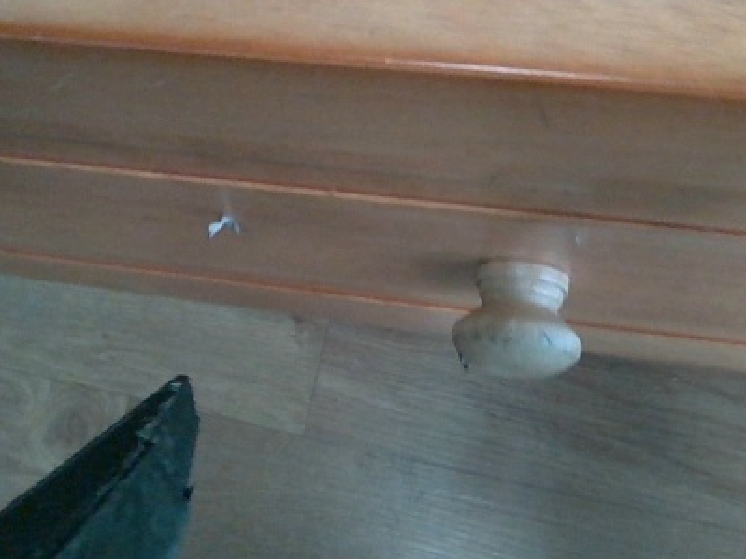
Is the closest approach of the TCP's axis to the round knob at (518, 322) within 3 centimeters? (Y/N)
Y.
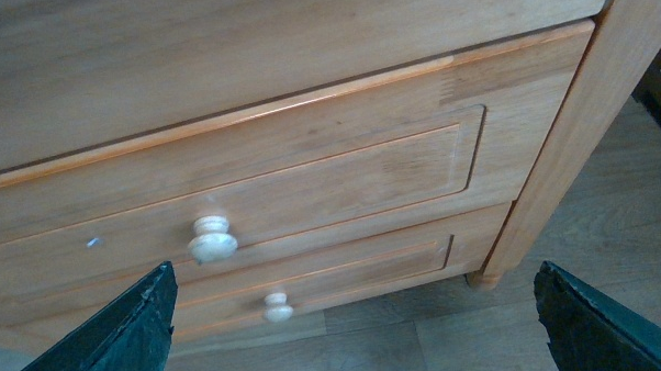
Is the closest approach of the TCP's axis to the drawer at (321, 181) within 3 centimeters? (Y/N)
N.
